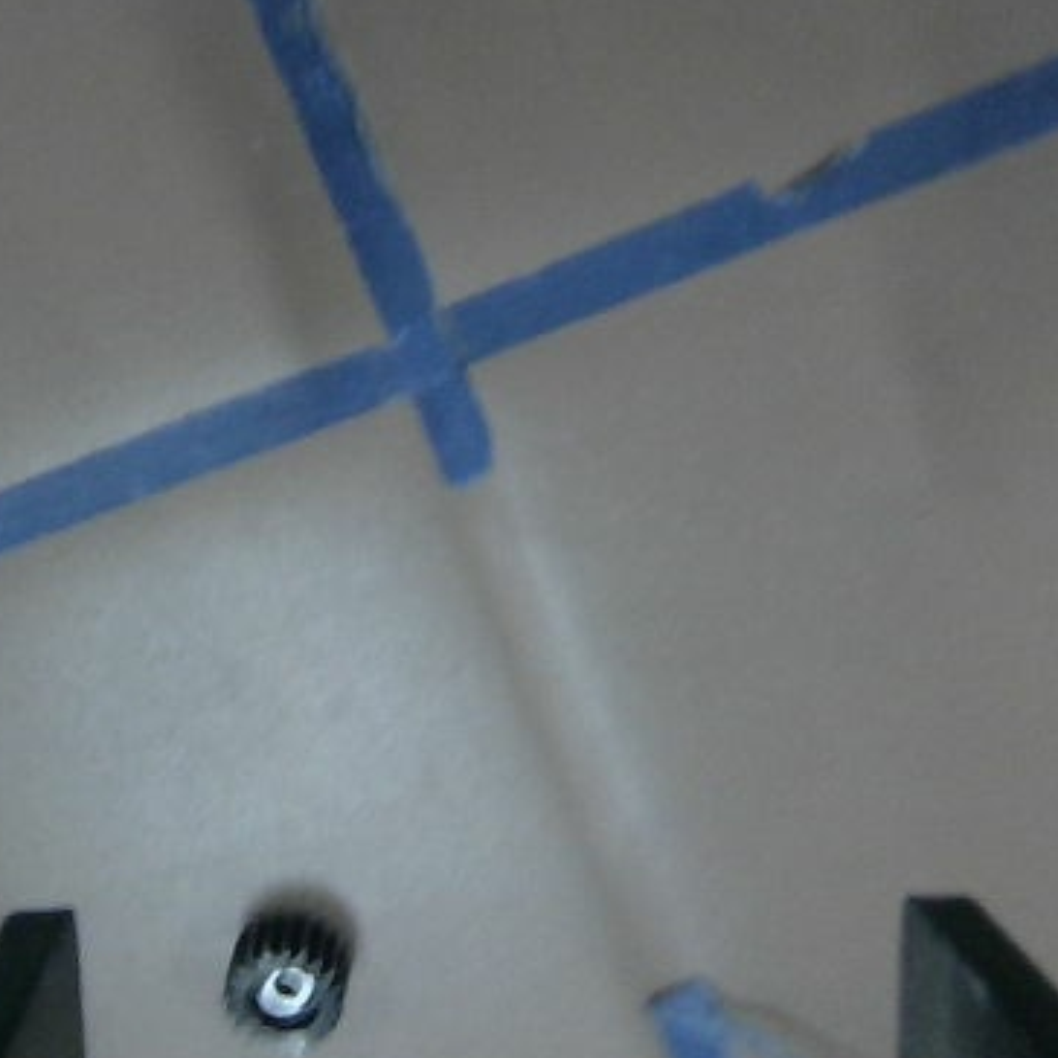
What does the small black toothed bearing gear at [289, 975] measure across? A rough figure will do. Spell it out.
two centimetres
